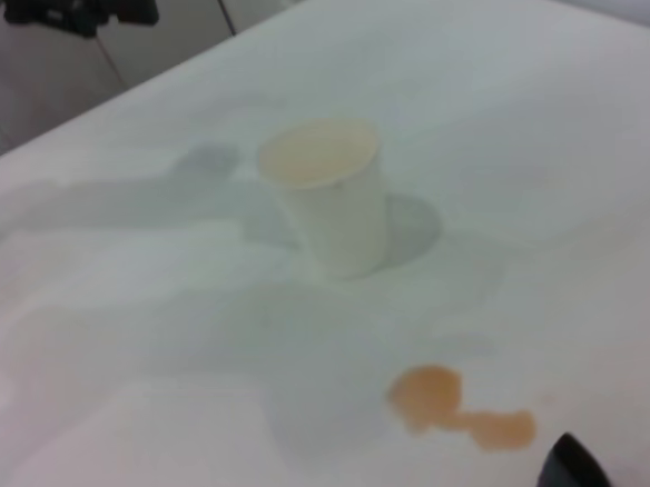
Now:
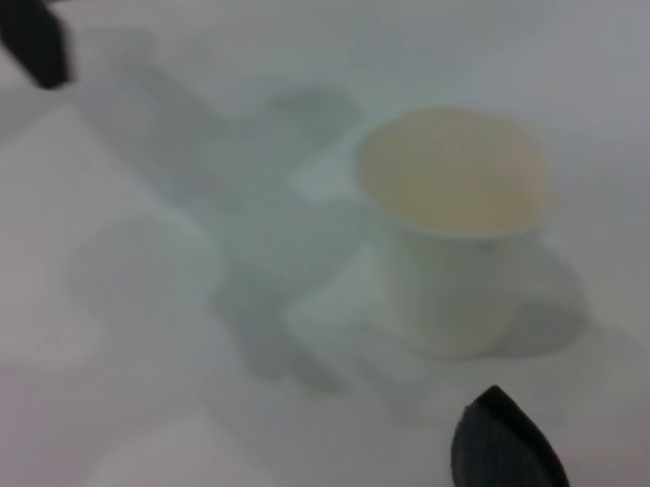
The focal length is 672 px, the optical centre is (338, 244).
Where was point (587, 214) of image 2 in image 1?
[444, 167]
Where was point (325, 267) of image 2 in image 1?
[270, 244]
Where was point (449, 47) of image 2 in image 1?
[343, 83]
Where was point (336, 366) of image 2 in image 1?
[284, 300]
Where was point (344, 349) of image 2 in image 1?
[288, 289]
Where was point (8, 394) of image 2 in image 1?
[71, 370]
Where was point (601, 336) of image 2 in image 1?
[455, 238]
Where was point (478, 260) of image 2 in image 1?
[337, 194]
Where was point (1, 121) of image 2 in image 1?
[30, 212]
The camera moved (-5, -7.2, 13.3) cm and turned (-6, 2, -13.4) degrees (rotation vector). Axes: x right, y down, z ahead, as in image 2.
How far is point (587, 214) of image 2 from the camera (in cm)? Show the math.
Match in image 1: (444, 167)
Lens distortion: small
Without the rotation = (444, 167) rotated by (6, -2, 13.4) degrees = (445, 120)
Shift in x = 445 - 587 = -142 px
Pixels from centre = 445 - 338 = 107 px
Depth = (focal length * move right - pixels from centre * move ahead) / shift = (672 * (-5) - 107 * 13.3) / (-142) = (-3360 - 1423.1) / (-142) = -4783.1 / (-142) = 33.7 cm
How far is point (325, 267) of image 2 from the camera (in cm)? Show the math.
Match in image 1: (270, 244)
Lens distortion: small
Without the rotation = (270, 244) rotated by (6, -2, 13.4) degrees = (256, 155)
Shift in y = 155 - 267 = -112 px
Pixels from centre = 155 - 244 = -89 px
Depth = (focal length * move down - pixels from centre * move ahead) / shift = (672 * (-7.2) - (-89) * 13.3) / (-112) = (-4838.4 - (-1183.7)) / (-112) = -3654.7 / (-112) = 32.6 cm
